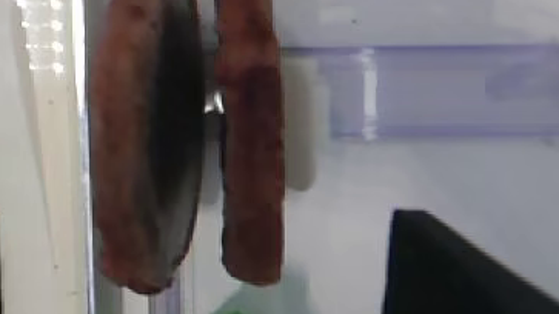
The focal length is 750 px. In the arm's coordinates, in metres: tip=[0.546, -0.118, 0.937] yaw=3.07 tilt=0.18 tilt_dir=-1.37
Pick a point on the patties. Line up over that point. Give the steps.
Patties: pixel (157, 131)
Going straight down, the gripper lands at: (207, 107)
Error right in the picture ≈ -0.011 m
Error up in the picture ≈ 0.003 m
Picture right, in the arm's axes = (cos(yaw), sin(yaw)) = (cos(3.07), sin(3.07)) = (-0.997, 0.072)
Picture up, in the arm's axes = (-sin(yaw), cos(yaw)) = (-0.072, -0.997)
Move = error right × picture right + error up × picture up = -0.011 × (-0.997, 0.072) + 0.003 × (-0.072, -0.997) = (0.011, -0.004) m
Goal = tip + move = (0.546, -0.118) + (0.011, -0.004) = (0.557, -0.122) m
Distance to move = √(0.011² + (-0.004)²) = 0.012 m
Lined up already (within 0.02 m)? 0.012 < 0.02, so yes
